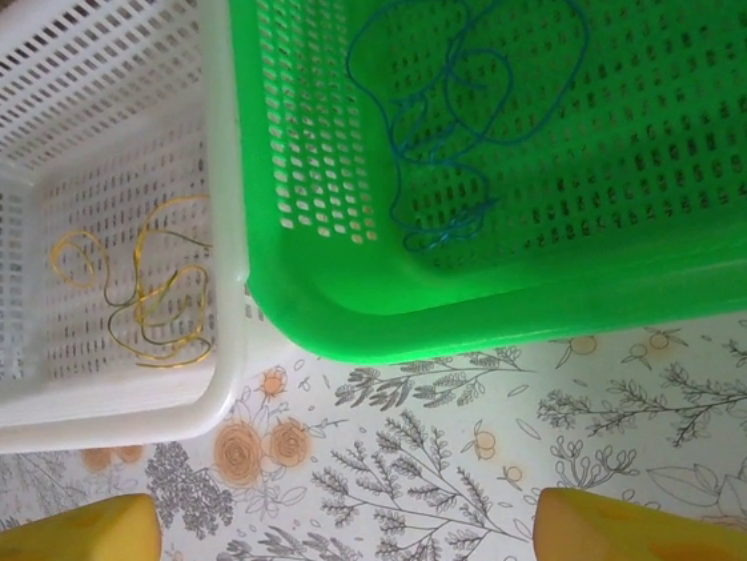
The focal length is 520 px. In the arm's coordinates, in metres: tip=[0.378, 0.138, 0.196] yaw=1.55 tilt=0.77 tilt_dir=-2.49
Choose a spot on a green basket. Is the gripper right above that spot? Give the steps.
Green basket: pixel (622, 223)
Going straight down, the gripper lands at: (539, 436)
Error right in the image ≈ 0.043 m
Error up in the image ≈ 0.095 m
Image right, in the arm's axes = (cos(yaw), sin(yaw)) = (cos(1.55), sin(1.55)) = (0.021, 1.000)
Image up, in the arm's axes = (-sin(yaw), cos(yaw)) = (-1.000, 0.021)
Move = error right × image right + error up × image up = 0.043 × (0.021, 1.000) + 0.095 × (-1.000, 0.021) = (-0.094, 0.045) m
Target = tip + move = (0.378, 0.138) + (-0.094, 0.045) = (0.284, 0.183) m
Length of the move = √((-0.094)² + 0.045²) = 0.104 m
Lined up (within 0.02 m)? 0.104 ≥ 0.02, so no
